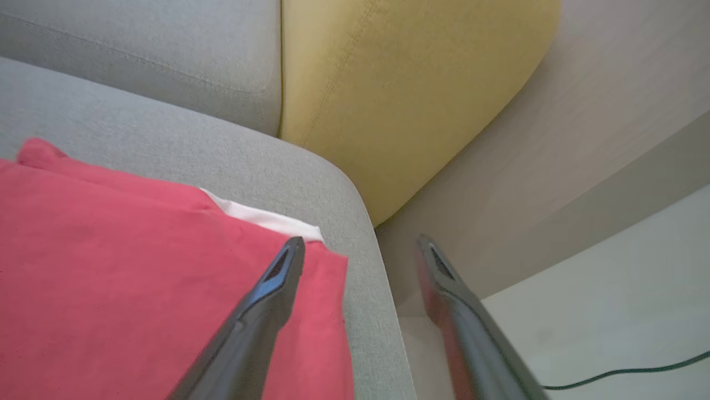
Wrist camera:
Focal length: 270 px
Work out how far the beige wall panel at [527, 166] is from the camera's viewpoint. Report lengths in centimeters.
41.9

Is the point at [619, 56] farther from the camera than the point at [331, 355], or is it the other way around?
point at [619, 56]

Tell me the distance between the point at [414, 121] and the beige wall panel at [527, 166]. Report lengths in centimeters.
18.8

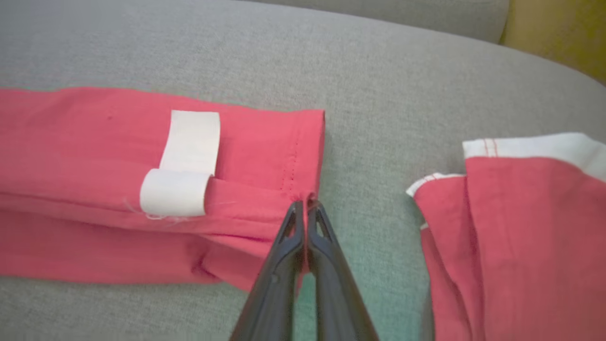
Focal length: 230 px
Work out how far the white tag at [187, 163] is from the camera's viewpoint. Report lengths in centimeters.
11.4

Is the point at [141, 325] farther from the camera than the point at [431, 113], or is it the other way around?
point at [431, 113]

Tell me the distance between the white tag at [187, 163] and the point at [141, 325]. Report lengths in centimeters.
9.3

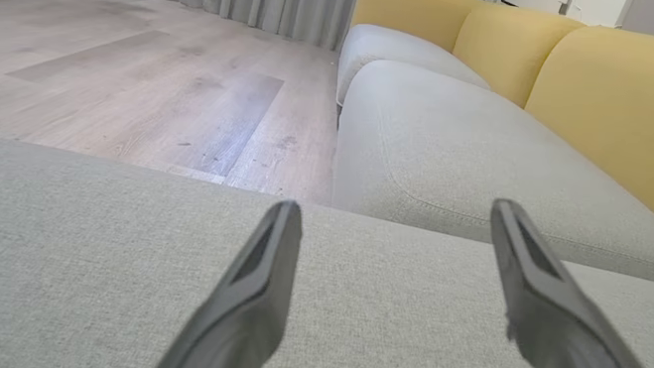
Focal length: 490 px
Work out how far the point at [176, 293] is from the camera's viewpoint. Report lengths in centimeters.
28.1

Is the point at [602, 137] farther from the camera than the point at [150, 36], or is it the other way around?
point at [150, 36]

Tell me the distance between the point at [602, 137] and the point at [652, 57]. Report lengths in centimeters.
21.9

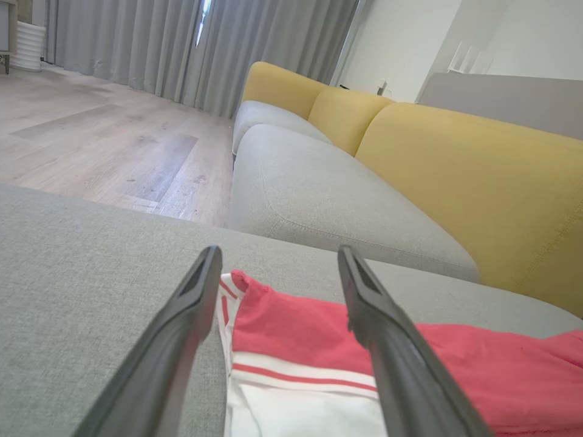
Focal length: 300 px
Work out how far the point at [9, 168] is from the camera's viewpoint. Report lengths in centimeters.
97.2

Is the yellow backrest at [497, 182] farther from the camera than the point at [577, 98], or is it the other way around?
point at [577, 98]

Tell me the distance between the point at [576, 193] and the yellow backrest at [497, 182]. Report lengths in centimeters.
17.9

